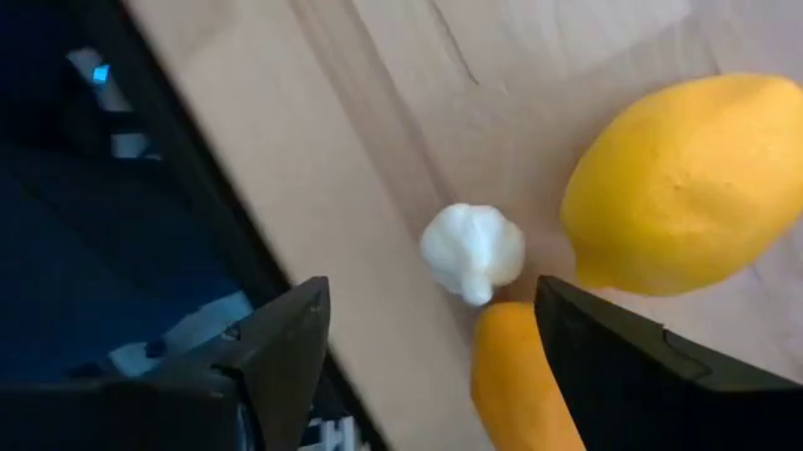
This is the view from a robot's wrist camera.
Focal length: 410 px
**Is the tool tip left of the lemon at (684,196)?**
yes

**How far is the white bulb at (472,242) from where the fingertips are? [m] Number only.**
0.031

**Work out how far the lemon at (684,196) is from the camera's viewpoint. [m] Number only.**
0.094

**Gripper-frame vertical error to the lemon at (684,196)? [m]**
up 0.029

